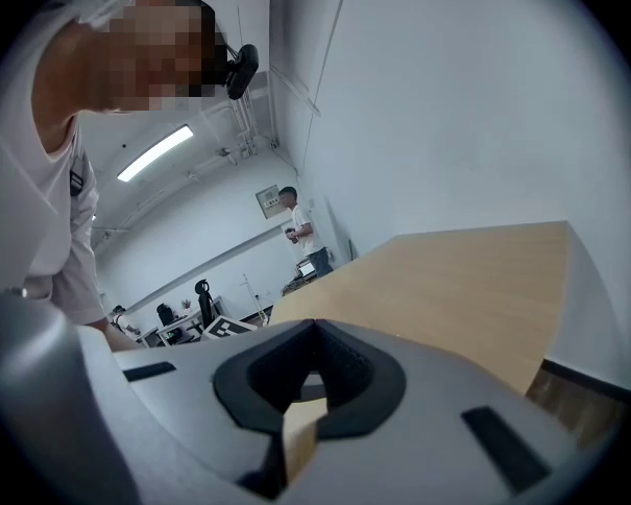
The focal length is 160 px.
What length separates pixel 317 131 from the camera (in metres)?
1.329

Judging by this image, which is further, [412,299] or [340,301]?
[340,301]

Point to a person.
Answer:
(297, 230)

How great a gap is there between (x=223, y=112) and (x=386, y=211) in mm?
2464

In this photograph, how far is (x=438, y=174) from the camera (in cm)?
57.6

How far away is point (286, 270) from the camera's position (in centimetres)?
304.7

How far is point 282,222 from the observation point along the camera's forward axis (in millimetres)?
2898

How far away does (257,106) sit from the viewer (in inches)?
67.32

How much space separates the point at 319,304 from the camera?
0.644 m

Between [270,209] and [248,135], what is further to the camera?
[270,209]

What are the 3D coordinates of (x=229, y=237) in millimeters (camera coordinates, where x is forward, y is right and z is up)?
(2762, -1629, 281)

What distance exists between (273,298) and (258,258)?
2.896 ft

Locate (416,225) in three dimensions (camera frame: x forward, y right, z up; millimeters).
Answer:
(889, 638, 164)

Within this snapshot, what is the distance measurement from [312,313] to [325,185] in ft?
5.512

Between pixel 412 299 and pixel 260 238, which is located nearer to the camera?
pixel 412 299

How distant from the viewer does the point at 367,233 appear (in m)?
1.541

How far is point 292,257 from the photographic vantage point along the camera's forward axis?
303.7 centimetres

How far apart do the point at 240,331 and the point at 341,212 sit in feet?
5.949
